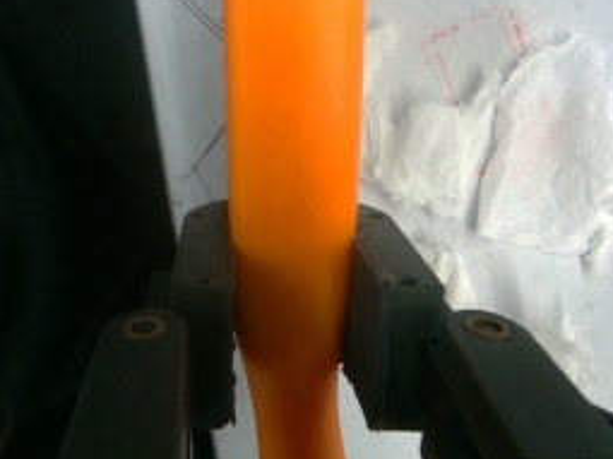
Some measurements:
1. Quick one: depth of pixel (342, 162)?
3.4 inches.
2. Estimate, in the real 3D scene, the distance from pixel (174, 135) to pixel (224, 404).
3.9 inches.
3. From the camera, how far is pixel (335, 215)?
3.4 inches.
4. Let me know the depth of pixel (224, 404).
3.1 inches.
5. Please compute the straight-line distance between pixel (602, 92) and pixel (409, 118).
2.1 inches.
6. I want the one farther from the camera, pixel (174, 135) or pixel (364, 246).
Pixel (174, 135).
7. Please tell me the depth of pixel (602, 92) as seen from the camera.
6.2 inches.
8. Now find how far pixel (335, 215) is from pixel (364, 246).
0.3 inches.
